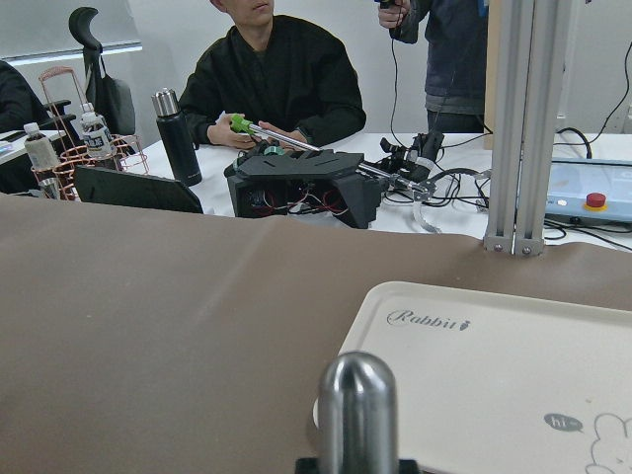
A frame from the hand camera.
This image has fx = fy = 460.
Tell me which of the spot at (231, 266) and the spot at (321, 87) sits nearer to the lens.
the spot at (231, 266)
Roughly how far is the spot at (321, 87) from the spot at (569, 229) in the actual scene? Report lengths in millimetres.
around 835 millimeters
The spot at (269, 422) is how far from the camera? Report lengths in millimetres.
around 418 millimeters
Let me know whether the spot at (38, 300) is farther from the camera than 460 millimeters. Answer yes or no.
yes
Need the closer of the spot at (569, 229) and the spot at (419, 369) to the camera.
the spot at (419, 369)
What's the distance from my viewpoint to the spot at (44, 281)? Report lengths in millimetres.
around 691 millimeters
